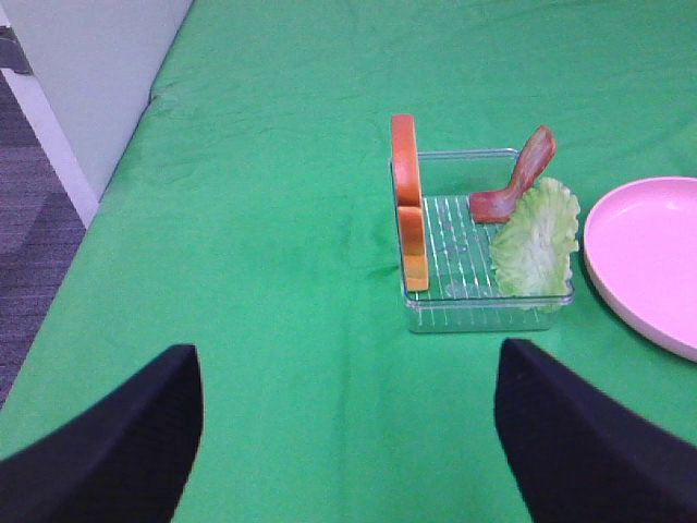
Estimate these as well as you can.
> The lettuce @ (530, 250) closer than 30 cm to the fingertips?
nope
